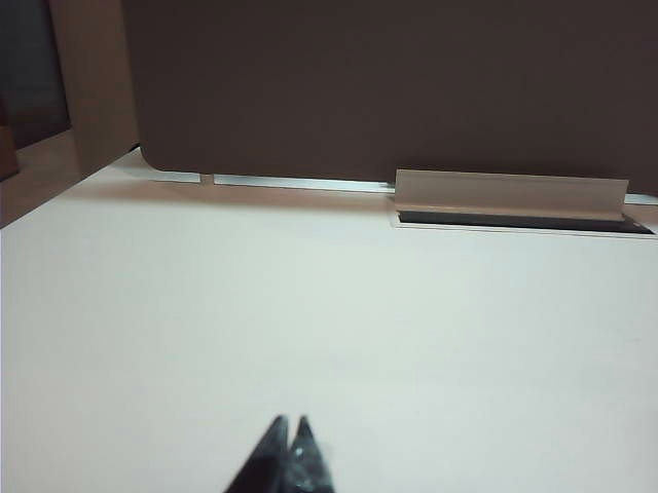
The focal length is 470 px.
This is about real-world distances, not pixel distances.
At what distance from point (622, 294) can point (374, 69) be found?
0.451 metres

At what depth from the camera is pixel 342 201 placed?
29.63 inches

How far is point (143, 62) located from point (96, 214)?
246 mm

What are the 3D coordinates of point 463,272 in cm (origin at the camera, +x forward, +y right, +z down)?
(54.5, 14.6, 2.9)

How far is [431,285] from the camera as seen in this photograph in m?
0.512

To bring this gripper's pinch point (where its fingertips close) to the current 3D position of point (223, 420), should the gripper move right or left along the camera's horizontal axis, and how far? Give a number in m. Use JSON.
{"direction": "left", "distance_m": 0.070}

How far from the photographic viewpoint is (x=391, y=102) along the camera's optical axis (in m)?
0.723

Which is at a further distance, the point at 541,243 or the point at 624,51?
the point at 624,51

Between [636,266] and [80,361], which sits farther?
[636,266]

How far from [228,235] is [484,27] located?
0.468 m

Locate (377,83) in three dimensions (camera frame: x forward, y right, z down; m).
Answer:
(0.711, 0.061, -0.250)

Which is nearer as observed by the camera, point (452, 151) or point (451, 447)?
point (451, 447)

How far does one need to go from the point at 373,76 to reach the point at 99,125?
7.347 ft

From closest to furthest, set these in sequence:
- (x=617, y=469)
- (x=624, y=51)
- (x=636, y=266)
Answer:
(x=617, y=469)
(x=636, y=266)
(x=624, y=51)

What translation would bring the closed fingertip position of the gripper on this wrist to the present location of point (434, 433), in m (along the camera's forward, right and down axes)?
(0.226, 0.075, 0.090)

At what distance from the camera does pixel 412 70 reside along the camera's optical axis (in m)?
0.701

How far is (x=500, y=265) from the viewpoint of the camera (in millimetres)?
567

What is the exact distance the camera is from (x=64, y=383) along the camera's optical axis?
1.146ft

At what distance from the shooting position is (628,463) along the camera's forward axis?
0.305 m

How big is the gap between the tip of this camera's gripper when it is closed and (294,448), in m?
0.230

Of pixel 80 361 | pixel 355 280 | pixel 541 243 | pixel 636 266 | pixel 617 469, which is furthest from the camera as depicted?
pixel 541 243

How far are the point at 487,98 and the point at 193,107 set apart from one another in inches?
18.01

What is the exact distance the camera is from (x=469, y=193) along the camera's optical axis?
0.752 meters

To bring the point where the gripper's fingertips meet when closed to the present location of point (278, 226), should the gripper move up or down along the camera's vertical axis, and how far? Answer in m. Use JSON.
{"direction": "up", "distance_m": 0.067}

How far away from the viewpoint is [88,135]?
8.257 feet

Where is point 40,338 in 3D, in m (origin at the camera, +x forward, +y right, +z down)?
(0.396, -0.251, 0.077)

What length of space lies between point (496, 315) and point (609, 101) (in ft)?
1.515
